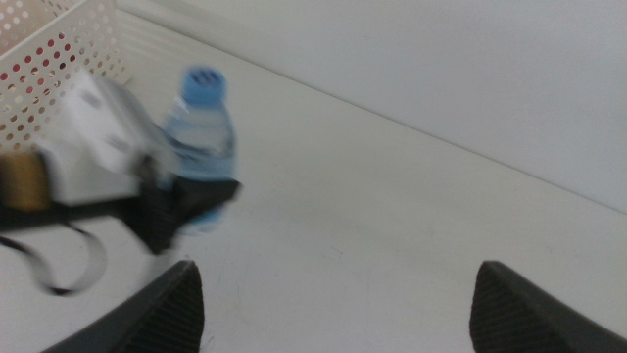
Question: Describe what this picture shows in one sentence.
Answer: A blurry black and white device with a cable is next to a clear bottle with a blue cap on a pale surface, with part of a perforated white container at the upper left and two dark gripper fingers at the bottom.

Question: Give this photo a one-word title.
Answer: Bottle

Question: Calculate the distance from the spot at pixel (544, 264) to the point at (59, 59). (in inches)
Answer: 23.1

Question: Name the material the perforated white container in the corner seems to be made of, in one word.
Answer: Plastic

